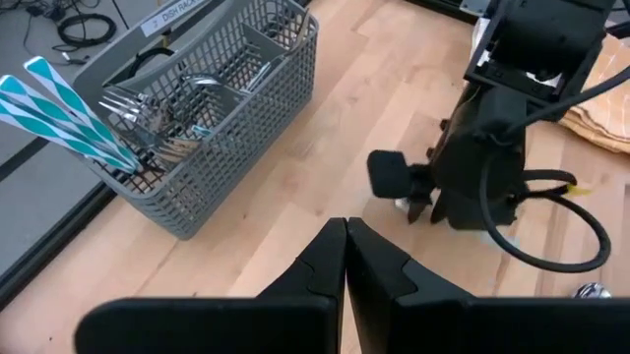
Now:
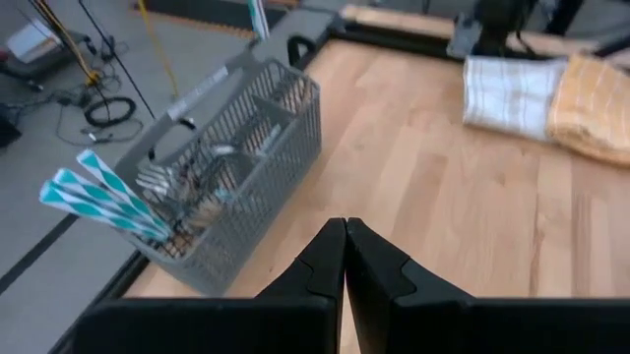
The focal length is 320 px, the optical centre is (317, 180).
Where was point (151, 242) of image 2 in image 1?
[117, 173]
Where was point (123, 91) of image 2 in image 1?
[102, 8]
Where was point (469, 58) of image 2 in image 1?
[481, 20]
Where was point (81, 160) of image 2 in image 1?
[29, 68]
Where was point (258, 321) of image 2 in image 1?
on the gripper
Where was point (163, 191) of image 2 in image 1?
[132, 118]
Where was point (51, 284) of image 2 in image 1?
[19, 207]
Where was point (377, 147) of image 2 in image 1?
[371, 102]
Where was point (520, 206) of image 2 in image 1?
hidden
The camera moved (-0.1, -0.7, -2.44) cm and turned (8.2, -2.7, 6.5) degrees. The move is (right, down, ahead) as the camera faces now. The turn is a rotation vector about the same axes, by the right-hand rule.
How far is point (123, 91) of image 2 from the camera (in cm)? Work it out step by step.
Match in image 1: (102, 8)
Lens distortion: small
Without the rotation = (102, 8) rotated by (-8.2, 2.7, -6.5) degrees = (121, 89)
Disparity in x = 121 - 123 = -2 px, too small to triangulate
Depth ≈ 213.5 cm
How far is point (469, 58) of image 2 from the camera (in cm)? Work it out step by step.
Match in image 1: (481, 20)
Lens distortion: small
Without the rotation = (481, 20) rotated by (-8.2, 2.7, -6.5) degrees = (473, 54)
Disparity in x = 473 - 469 = 4 px, too small to triangulate
Depth ≈ 67.2 cm
